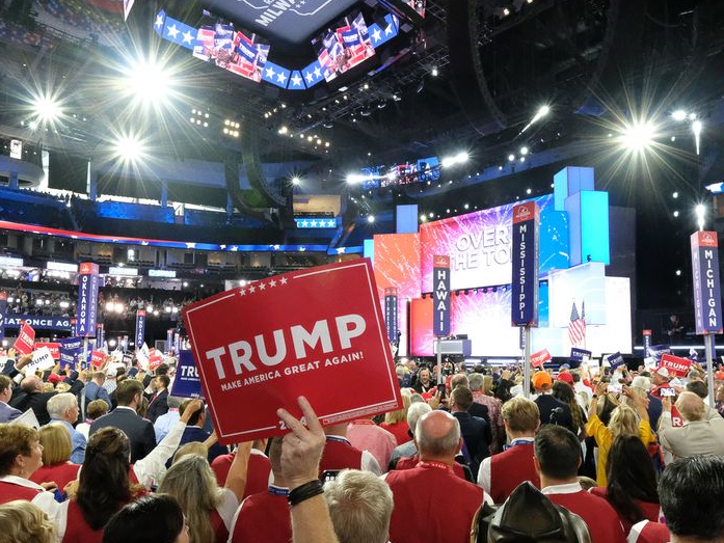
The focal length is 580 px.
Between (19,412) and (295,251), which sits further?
(295,251)

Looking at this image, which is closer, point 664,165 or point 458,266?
point 664,165

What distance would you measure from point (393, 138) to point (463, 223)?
517 centimetres

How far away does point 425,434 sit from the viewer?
3218mm

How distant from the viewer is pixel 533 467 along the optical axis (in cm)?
385

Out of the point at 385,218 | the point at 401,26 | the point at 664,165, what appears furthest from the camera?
the point at 385,218

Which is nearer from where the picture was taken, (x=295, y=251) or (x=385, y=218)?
(x=385, y=218)

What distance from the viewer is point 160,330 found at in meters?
44.0

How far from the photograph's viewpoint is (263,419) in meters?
1.78

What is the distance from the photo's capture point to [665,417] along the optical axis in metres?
5.48

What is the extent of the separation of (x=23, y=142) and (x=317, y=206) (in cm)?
1824

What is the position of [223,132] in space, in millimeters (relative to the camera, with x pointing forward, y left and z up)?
(27427, 6300, 6282)

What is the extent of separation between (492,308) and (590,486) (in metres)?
22.5

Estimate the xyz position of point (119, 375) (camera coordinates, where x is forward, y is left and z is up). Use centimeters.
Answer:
(932, 388, -169)

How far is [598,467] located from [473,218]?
22.8m

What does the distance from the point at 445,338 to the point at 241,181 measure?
31.4 meters

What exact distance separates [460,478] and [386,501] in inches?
52.8

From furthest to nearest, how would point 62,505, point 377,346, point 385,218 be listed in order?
point 385,218 → point 62,505 → point 377,346

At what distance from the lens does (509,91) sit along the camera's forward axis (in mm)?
19883

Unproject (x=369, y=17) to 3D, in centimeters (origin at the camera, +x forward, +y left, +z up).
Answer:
(1826, -24, 761)

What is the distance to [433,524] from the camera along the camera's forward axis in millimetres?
2926

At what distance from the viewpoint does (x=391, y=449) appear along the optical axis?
480 centimetres

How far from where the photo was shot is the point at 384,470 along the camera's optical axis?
4853mm
